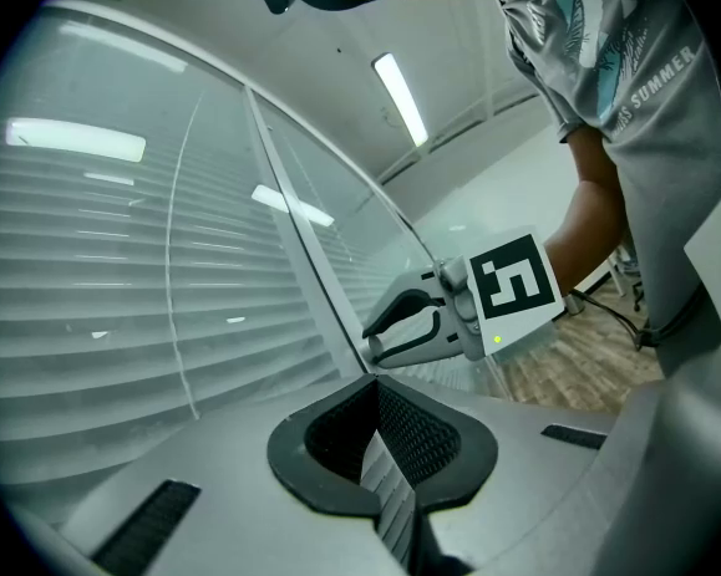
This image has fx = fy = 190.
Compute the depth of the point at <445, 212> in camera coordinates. 2.81 meters
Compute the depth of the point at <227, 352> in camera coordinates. 0.15 meters
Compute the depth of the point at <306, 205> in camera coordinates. 0.46 meters
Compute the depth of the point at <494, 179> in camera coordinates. 2.23 meters
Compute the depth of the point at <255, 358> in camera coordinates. 0.16 meters
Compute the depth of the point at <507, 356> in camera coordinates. 2.34 meters
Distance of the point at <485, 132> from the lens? 2.14 meters
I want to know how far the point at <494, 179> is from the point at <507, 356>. 2.74 meters
